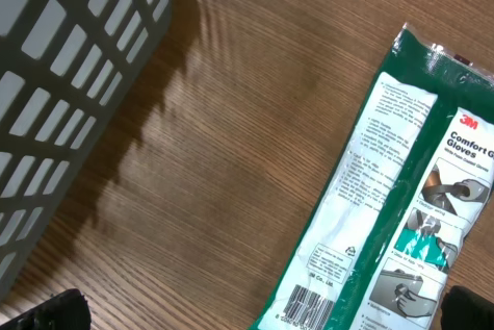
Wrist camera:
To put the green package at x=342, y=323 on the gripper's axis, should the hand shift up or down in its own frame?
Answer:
The gripper should go down.
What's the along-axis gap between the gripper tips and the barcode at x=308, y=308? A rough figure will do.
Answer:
About 13 cm.
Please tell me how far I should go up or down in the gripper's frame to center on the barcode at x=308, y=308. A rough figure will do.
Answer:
You'd move 13 cm down.
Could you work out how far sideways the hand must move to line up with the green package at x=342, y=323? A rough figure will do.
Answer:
My estimate is 6 cm to the right.
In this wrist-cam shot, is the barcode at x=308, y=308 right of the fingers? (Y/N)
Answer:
Y
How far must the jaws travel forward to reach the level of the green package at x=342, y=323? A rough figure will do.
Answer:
12 cm ahead.
